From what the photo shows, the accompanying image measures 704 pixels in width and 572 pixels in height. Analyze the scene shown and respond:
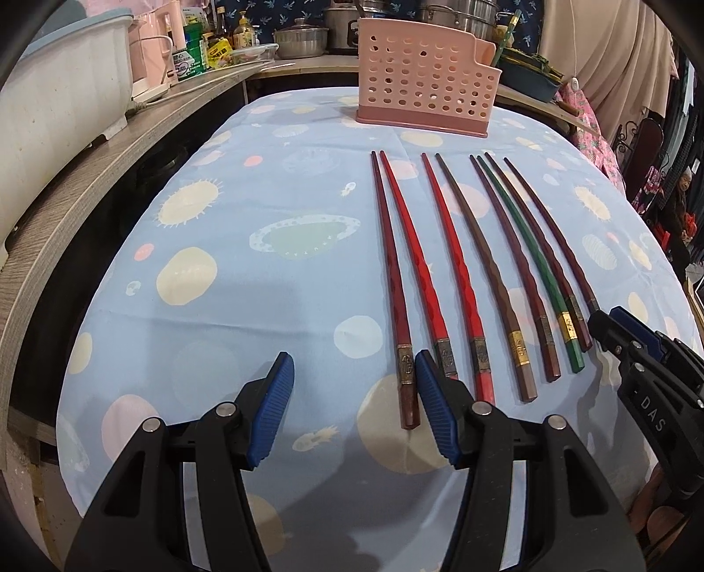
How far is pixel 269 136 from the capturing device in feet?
0.923

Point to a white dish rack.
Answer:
[53, 110]

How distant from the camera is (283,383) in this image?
0.105 meters

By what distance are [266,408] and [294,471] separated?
0.135 ft

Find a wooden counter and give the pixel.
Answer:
[108,155]

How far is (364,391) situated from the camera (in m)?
0.119

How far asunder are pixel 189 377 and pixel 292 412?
0.059 metres

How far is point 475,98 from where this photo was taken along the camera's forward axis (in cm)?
26.3

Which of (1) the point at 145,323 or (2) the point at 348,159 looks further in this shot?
(2) the point at 348,159

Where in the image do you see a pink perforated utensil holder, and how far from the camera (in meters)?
[423,79], 0.251 meters

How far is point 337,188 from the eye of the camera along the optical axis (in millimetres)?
211

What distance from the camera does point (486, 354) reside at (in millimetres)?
125

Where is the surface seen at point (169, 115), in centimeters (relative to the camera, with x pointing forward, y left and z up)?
(21.2, 21.2, 19.6)

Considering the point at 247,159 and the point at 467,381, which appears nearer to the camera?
the point at 467,381

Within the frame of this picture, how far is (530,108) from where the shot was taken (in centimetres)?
56.3

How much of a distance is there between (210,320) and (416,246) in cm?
13.4

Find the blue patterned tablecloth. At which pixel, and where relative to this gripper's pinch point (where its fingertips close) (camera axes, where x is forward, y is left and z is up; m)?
[264, 198], offset (0.073, 0.071, 0.105)

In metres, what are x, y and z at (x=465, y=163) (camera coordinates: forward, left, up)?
(0.247, -0.118, 0.129)

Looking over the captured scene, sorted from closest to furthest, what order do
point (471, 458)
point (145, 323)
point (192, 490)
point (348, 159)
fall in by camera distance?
point (471, 458)
point (192, 490)
point (145, 323)
point (348, 159)

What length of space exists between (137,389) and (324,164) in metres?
0.233

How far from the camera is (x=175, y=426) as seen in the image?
0.068m
